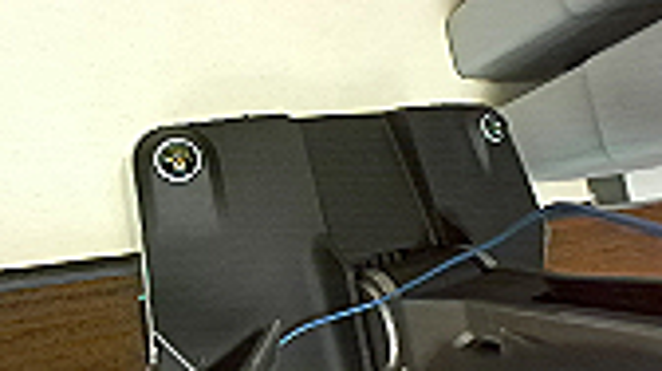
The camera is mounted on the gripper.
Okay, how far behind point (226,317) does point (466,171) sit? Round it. Approximately 7 inches
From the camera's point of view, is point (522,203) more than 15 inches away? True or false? True
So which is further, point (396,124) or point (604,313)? Point (396,124)
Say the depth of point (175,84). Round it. Approximately 29 inches
